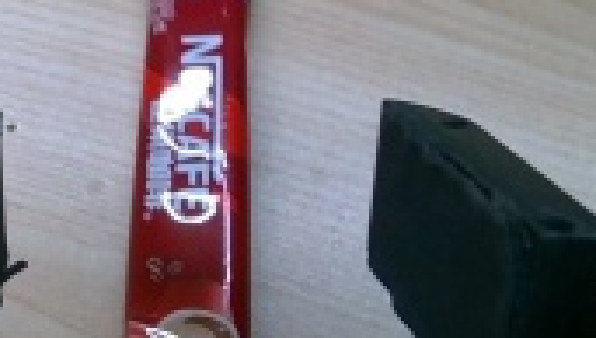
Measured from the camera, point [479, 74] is 17.4 cm away.
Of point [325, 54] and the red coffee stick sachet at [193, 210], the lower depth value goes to the red coffee stick sachet at [193, 210].
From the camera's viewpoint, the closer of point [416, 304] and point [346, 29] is point [416, 304].
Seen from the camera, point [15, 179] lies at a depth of 15.0 cm.
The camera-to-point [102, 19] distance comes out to 16.9 cm.
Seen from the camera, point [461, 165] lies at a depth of 8.6 cm.
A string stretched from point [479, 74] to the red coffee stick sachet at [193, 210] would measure 7.2 cm.
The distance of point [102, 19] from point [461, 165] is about 10.8 cm.
